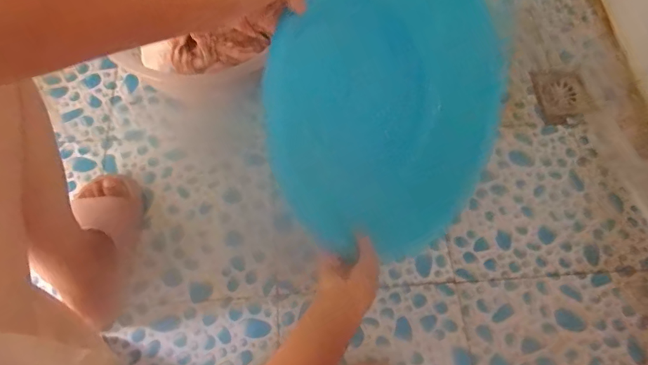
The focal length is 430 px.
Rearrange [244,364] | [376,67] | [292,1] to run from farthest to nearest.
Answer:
1. [376,67]
2. [244,364]
3. [292,1]

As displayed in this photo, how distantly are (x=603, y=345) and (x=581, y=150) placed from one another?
363 mm

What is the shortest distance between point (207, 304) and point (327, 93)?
0.42m

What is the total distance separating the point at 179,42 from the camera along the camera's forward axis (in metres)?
0.71

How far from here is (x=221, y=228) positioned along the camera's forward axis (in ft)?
2.45

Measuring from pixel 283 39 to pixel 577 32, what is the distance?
69.3 cm

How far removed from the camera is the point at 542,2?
1.00 m

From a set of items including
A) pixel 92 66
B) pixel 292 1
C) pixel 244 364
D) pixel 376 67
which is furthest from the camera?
pixel 92 66

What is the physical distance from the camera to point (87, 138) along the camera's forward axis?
31.75 inches

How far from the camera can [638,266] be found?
748mm

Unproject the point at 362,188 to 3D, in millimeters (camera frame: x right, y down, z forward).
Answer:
(69, 10, 762)

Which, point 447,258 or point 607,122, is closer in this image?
point 447,258

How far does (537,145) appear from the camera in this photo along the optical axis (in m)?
0.85

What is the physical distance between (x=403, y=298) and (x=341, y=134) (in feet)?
1.00

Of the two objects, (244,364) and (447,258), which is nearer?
(244,364)

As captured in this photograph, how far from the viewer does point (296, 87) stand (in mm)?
770

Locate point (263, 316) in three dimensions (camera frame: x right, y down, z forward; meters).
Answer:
(-0.098, 0.218, 0.690)

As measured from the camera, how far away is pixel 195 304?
2.278ft

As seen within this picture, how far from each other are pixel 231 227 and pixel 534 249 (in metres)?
0.54

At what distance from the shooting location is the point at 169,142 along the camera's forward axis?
80.0 cm

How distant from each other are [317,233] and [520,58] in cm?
60.1

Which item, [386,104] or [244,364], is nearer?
[244,364]

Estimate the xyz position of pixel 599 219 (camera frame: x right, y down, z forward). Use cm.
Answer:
(50.1, 6.8, 77.6)
